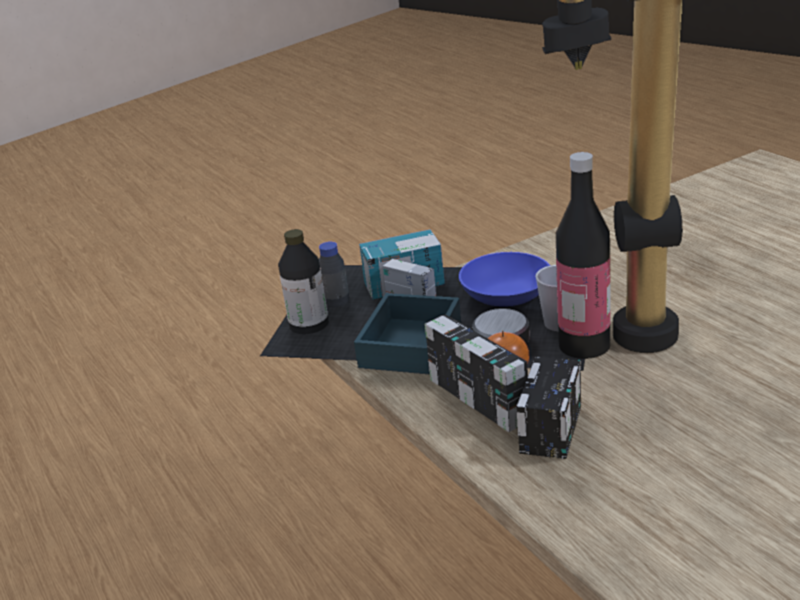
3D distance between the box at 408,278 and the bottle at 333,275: 0.4 ft.
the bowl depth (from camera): 5.5 ft.
